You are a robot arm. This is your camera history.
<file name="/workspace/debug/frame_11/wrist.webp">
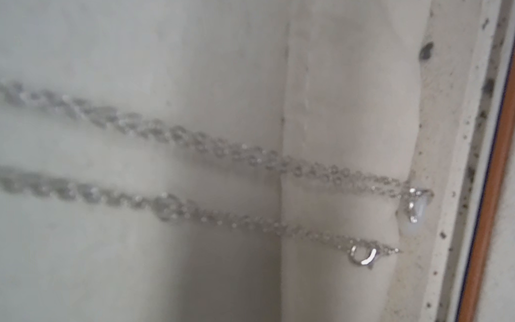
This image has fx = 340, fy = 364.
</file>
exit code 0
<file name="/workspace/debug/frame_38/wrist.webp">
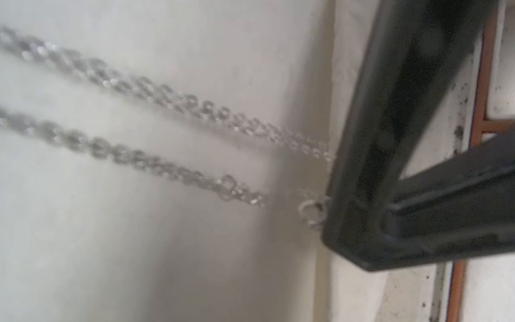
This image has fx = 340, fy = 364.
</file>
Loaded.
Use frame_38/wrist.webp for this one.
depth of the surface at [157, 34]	2.7in
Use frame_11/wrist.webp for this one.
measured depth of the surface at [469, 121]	3.2in
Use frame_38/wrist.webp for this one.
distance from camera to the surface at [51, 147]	2.3in
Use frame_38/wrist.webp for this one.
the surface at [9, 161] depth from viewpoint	2.1in
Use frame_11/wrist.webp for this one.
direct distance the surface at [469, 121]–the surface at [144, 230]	3.2in
